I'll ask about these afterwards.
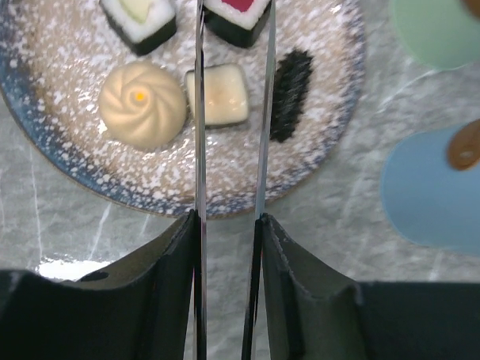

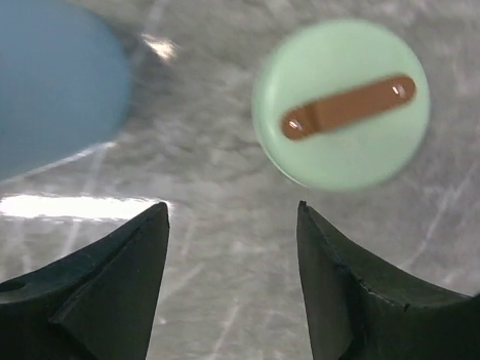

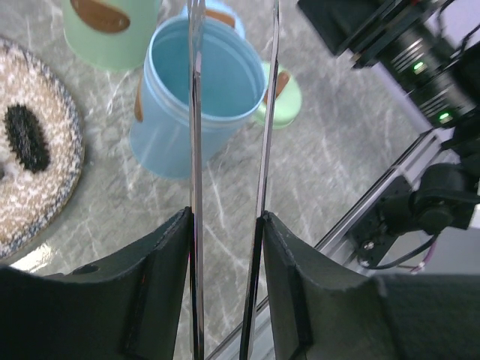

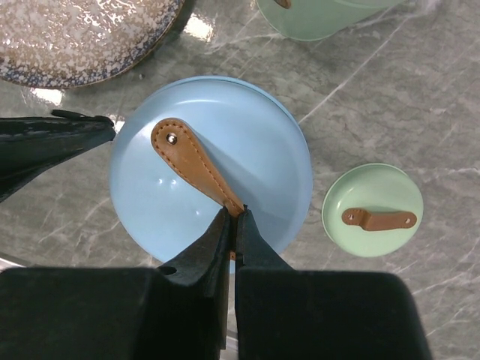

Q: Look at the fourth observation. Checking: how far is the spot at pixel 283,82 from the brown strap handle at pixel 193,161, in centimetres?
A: Best guess: 19.0 cm.
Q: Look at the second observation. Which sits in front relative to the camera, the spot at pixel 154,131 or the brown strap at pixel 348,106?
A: That's the brown strap at pixel 348,106.
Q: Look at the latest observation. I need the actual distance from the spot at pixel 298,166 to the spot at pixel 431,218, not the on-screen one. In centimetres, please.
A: I'd say 28.5 cm.
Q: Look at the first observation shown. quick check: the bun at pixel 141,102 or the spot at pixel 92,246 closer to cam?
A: The bun at pixel 141,102, by the look of it.
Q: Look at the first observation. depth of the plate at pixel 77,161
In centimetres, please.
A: Estimated at 21.8 cm.
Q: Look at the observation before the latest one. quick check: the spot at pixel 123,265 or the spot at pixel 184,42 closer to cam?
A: Looks like the spot at pixel 123,265.
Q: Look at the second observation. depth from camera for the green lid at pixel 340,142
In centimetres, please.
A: Depth: 24.1 cm.
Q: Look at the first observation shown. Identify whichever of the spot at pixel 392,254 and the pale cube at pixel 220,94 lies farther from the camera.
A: The spot at pixel 392,254 lies farther out.
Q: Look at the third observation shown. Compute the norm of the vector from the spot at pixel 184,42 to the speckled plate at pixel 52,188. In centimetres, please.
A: My estimate is 19.9 cm.
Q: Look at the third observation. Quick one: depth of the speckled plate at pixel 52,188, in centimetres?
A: Its depth is about 29.8 cm.
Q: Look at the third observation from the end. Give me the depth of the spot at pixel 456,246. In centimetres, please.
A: Approximately 28.0 cm.
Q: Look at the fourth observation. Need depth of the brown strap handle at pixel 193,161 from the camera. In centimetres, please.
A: Close to 13.6 cm.
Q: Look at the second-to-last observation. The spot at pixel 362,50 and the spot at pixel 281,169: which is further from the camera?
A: The spot at pixel 281,169 is further away.
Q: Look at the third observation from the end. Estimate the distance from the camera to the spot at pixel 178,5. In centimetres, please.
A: It's roughly 25.3 cm from the lens.
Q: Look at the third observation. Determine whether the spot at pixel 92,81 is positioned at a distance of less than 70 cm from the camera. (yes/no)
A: yes
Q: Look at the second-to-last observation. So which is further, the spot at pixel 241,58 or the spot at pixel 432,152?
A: The farther one is the spot at pixel 432,152.
